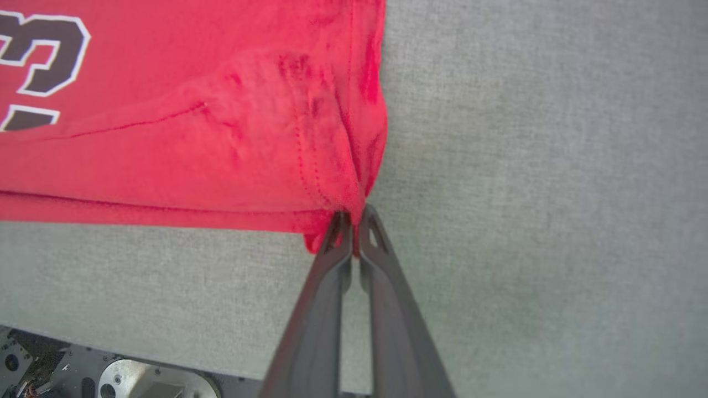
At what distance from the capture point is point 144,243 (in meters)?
0.139

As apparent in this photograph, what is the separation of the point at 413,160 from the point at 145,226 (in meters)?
0.141

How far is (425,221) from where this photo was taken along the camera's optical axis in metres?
0.135

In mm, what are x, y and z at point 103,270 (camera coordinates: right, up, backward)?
(-136, -41, -142)

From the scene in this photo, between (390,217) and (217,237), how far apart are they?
0.289ft

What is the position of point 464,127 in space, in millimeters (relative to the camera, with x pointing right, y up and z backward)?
(54, 33, -131)

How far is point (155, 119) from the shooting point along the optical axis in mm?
126

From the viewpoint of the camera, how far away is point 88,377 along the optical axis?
0.502ft

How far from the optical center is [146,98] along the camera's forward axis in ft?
0.419

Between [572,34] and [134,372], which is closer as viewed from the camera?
[572,34]

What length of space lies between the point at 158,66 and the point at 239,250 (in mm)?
98

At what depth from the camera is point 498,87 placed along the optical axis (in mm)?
130

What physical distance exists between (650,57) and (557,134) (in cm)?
6.8

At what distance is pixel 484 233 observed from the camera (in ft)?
0.443

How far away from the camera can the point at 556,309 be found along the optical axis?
0.454 feet

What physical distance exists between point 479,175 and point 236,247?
12.7 centimetres

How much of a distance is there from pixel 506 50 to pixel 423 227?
0.312ft

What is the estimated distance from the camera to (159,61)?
0.127 meters

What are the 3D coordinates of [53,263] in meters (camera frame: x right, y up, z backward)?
(-0.168, -0.039, -0.143)

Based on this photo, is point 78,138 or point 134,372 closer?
point 78,138
